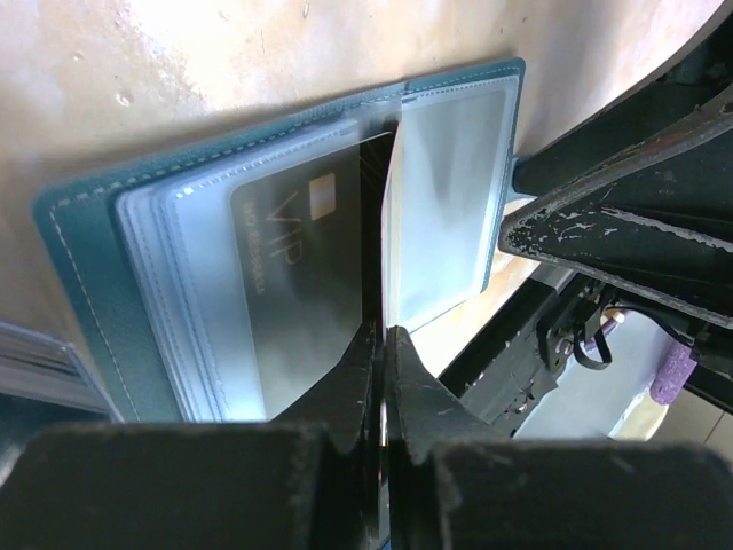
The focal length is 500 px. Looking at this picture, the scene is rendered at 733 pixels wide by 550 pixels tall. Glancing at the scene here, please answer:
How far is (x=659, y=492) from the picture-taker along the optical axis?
0.030 meters

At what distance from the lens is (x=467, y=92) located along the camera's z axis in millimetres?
160

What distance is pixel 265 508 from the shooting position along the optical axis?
0.099ft

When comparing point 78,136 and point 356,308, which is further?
point 356,308

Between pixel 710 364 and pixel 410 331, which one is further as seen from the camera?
pixel 710 364

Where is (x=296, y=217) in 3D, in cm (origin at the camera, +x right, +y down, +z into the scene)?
(-1.8, -1.5, 12.9)

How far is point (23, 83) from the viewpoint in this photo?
0.286ft

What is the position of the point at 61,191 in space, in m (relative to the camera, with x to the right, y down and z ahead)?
(-0.058, -0.016, 0.096)

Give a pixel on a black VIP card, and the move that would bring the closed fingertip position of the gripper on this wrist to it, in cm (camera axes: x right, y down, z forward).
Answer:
(296, 276), offset (-2.4, -1.9, -1.1)

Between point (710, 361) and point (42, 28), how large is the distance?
0.350 metres

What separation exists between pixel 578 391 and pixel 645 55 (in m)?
0.319

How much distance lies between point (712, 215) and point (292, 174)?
0.399ft

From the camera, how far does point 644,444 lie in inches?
1.27

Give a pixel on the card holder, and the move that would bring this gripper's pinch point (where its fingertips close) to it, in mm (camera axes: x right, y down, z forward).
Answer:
[85,241], offset (-61, -26, -49)

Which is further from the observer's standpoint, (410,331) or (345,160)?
(410,331)

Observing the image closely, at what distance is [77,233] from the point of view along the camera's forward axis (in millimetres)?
99

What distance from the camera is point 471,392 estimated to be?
28.8cm

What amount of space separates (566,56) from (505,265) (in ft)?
0.323

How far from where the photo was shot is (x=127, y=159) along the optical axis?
0.342 ft
